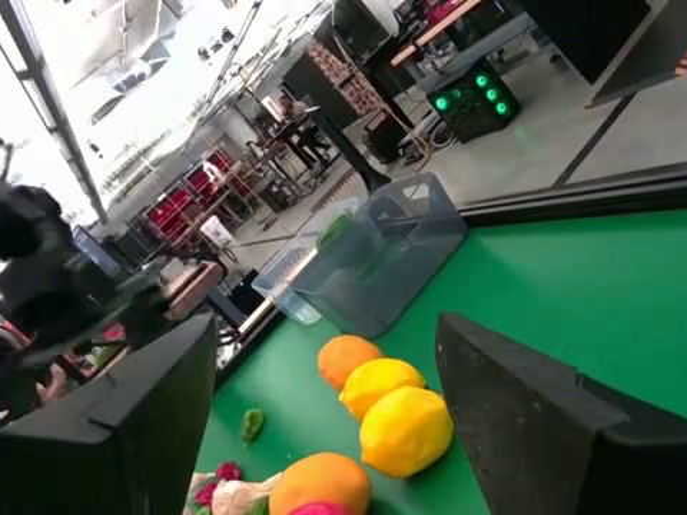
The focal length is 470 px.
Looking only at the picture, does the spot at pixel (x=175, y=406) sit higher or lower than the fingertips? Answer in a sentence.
The spot at pixel (x=175, y=406) is lower in the picture.

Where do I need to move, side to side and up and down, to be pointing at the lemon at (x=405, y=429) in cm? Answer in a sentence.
The alignment correction needed for the lemon at (x=405, y=429) in the gripper frame is 7 centimetres to the right and 16 centimetres down.

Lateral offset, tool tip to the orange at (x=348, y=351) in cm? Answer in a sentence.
The lateral shift required before the jaws line up with the orange at (x=348, y=351) is 5 centimetres to the right.

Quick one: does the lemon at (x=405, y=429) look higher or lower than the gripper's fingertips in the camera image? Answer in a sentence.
In the camera image, the lemon at (x=405, y=429) appears lower than the gripper's fingertips.

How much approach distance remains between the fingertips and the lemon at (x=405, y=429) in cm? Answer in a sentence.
The fingertips would draw even with the lemon at (x=405, y=429) after a forward move of 16 centimetres.

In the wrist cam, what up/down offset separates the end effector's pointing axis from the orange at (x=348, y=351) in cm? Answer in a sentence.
In the eye-in-hand camera, the up/down gap between the gripper's aim and the orange at (x=348, y=351) is 19 centimetres down.

